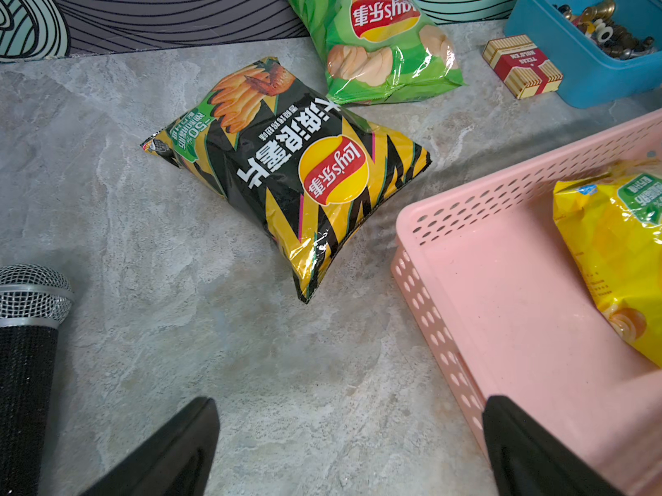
> What depth does the camera see pixel 246,241 at (centimetres)? A rough figure will do.
about 27 centimetres
> How far does pixel 520,40 lie from the point of view of this shot (centimetres)? A rough figure will do.
about 38 centimetres
> How far does pixel 534,473 lie from the point of view of this shot (centimetres)? A rough figure will do.
about 7 centimetres
> Is the camera more than 10 centimetres away from pixel 532,306? (yes/no)
yes
> need distance pixel 534,473 to pixel 644,149
[centimetres] A rough figure will do.
about 39 centimetres
> In this image, which is closer: pixel 644,149 or pixel 404,480?
pixel 404,480
